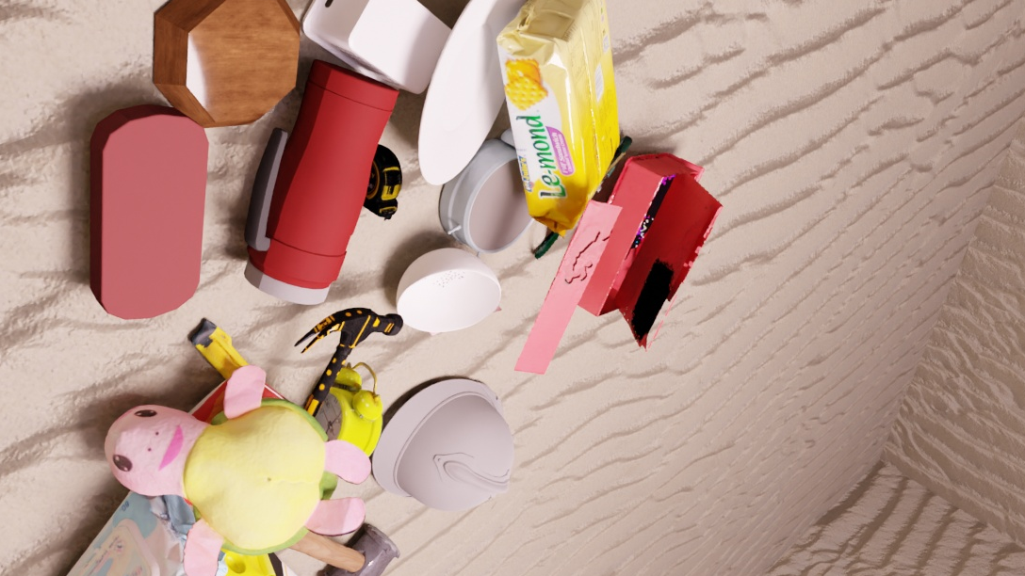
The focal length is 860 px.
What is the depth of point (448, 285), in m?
0.915
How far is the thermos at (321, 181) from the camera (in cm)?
74.3
